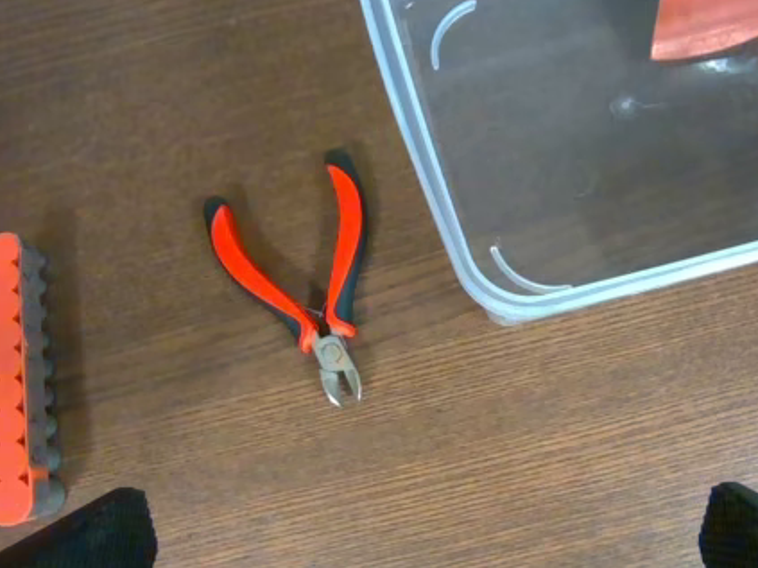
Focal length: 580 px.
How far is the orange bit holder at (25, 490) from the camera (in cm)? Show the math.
Real size: about 12.0 cm
Edge pixels: (5, 233), (27, 521)
Size in the image = sqrt((27 - 5)^2 + (521 - 233)^2) = 289 px
Depth = focal length * real size / size in the image = 580 * 12.0 / 289 = 24.1 cm
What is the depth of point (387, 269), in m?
0.255
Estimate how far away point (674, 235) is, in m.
0.248
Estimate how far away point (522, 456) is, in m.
0.237
